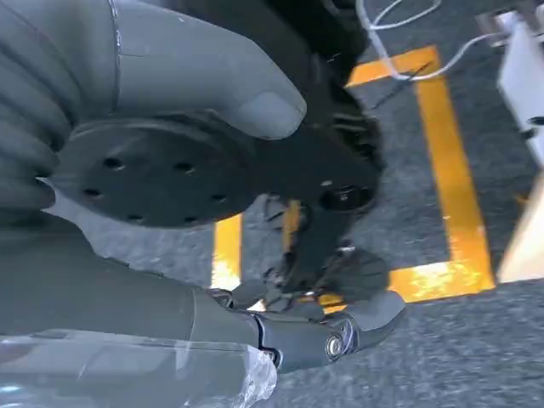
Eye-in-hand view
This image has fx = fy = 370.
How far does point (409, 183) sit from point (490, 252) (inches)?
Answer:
Measured point to point, point (490, 252) and point (409, 183) are 7.9 inches apart.
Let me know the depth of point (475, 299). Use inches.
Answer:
In this image, the depth of point (475, 299) is roughly 23.1 inches.
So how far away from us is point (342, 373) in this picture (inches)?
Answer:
The camera sees point (342, 373) at a depth of 24.1 inches.
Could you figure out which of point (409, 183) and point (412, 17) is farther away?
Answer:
Measured from the camera, the farther of point (409, 183) and point (412, 17) is point (412, 17).
